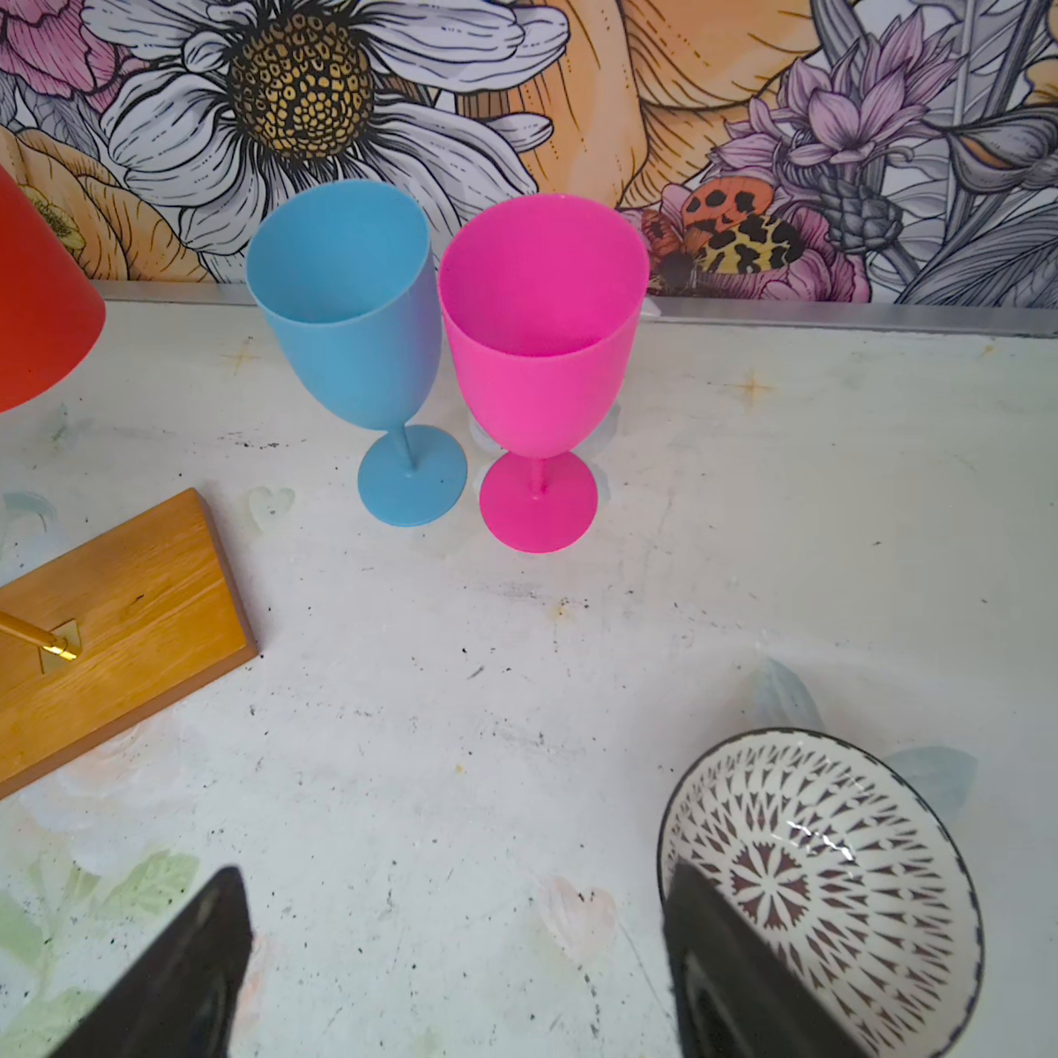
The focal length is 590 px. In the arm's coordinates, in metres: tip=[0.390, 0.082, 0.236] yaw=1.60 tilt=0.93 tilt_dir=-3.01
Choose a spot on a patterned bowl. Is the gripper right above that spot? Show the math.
Patterned bowl: pixel (815, 869)
Spot straight below the gripper: (512, 880)
Offset right in the image: about 0.138 m
Offset up in the image: about 0.002 m
Image right, in the arm's axes = (cos(yaw), sin(yaw)) = (cos(1.60), sin(1.60)) = (-0.029, 1.000)
Image up, in the arm's axes = (-sin(yaw), cos(yaw)) = (-1.000, -0.029)
Move = offset right * image right + offset up * image up = 0.138 * (-0.029, 1.000) + 0.002 * (-1.000, -0.029) = (-0.006, 0.138) m
Goal = tip + move = (0.390, 0.082) + (-0.006, 0.138) = (0.384, 0.220) m
Length of the move = sqrt((-0.006)^2 + 0.138^2) = 0.138 m
Lined up (within 0.02 m)? 0.138 >= 0.02, so no
